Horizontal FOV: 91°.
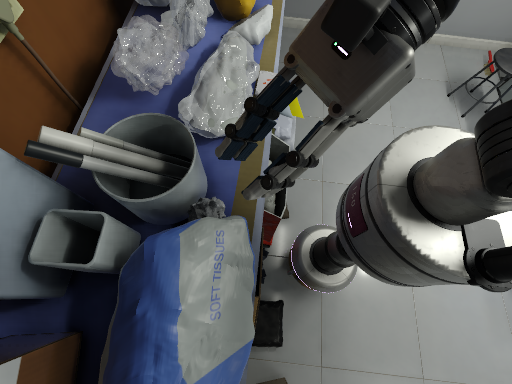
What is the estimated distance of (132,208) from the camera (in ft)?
0.875

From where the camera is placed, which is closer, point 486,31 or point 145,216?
point 145,216

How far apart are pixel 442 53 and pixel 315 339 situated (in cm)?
293.3

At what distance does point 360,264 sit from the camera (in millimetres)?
674

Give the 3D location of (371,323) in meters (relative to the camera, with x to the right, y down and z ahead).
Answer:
(0.723, 0.823, 1.565)

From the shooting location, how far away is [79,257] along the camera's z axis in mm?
288

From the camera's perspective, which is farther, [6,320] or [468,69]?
[468,69]

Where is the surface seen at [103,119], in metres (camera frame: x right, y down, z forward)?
(-0.235, -0.112, 0.385)

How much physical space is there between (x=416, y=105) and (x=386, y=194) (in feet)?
7.405

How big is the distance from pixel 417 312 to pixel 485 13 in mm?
2705

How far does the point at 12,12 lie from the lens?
0.278 m

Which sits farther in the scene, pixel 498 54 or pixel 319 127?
pixel 498 54

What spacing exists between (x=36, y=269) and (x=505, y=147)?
0.577 m

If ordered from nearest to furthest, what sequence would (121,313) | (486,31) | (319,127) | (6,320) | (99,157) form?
1. (319,127)
2. (121,313)
3. (99,157)
4. (6,320)
5. (486,31)

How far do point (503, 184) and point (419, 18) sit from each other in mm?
318

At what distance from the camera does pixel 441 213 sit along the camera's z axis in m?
0.462

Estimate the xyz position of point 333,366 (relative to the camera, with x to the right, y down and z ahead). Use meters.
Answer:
(0.456, 1.026, 1.471)

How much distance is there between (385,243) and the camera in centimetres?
52.3

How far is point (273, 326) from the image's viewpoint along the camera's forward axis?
4.809 ft

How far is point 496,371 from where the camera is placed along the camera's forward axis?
149.6 centimetres

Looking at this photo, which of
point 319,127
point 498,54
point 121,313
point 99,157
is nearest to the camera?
point 319,127

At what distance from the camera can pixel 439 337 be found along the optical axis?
155.2cm

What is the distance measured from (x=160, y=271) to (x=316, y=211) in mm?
1690
